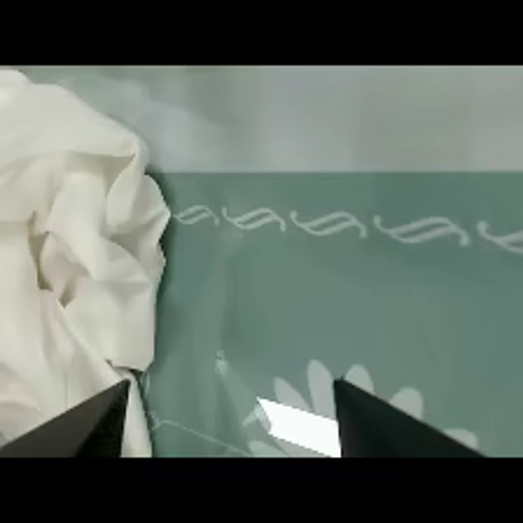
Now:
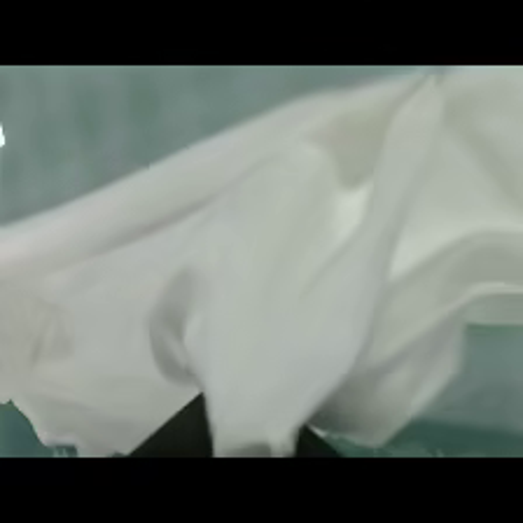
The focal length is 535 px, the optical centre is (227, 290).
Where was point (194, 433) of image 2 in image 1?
on the gripper
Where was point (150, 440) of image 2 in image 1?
on the gripper
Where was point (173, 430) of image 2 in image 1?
on the gripper
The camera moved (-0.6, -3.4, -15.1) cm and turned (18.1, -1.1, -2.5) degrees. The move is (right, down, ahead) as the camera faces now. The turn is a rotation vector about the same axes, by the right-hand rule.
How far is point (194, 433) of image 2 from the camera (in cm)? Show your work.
In image 1: it moves with the camera, so can't triangulate
Depth ≈ 14.5 cm
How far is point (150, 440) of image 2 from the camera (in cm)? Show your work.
In image 1: it moves with the camera, so can't triangulate
Depth ≈ 14.1 cm
